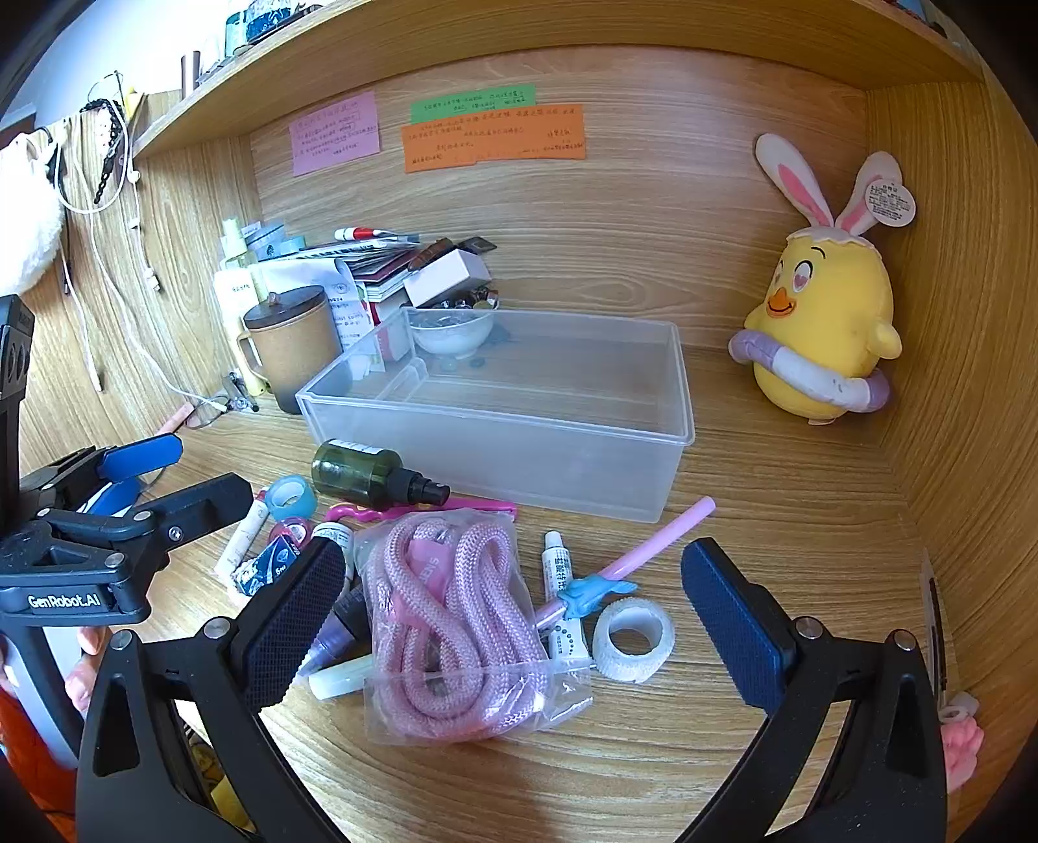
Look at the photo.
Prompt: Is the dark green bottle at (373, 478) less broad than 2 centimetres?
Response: No

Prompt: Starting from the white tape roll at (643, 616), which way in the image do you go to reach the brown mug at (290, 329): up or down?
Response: up

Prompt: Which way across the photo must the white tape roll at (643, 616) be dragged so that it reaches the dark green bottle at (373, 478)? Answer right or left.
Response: left

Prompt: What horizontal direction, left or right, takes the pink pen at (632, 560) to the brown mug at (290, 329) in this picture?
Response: left

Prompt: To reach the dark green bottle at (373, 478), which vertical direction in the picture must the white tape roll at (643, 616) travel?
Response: up

